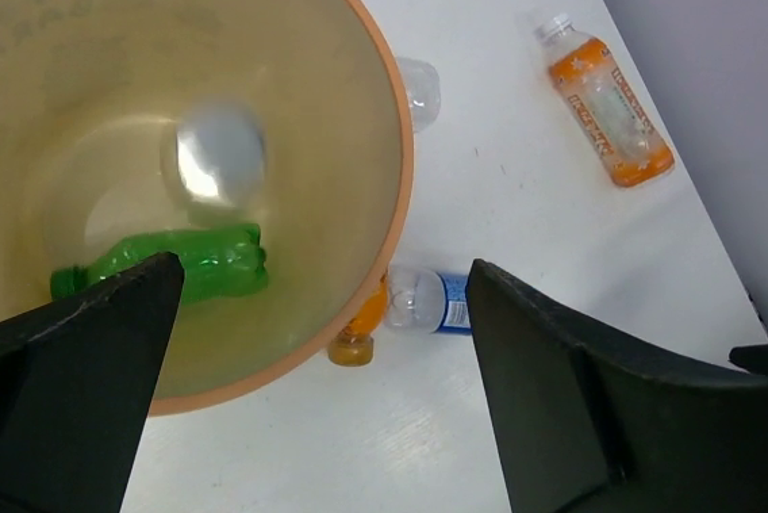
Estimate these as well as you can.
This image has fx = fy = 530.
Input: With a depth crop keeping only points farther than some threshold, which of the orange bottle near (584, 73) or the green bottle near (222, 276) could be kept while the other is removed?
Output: The orange bottle.
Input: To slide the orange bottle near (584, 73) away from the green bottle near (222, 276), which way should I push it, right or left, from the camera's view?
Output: Right.
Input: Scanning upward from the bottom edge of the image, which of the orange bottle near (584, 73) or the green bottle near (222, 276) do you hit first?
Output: The green bottle.
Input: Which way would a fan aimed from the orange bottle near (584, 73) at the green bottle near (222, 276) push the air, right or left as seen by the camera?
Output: Left.
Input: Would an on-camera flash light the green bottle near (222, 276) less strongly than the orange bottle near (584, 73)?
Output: No.
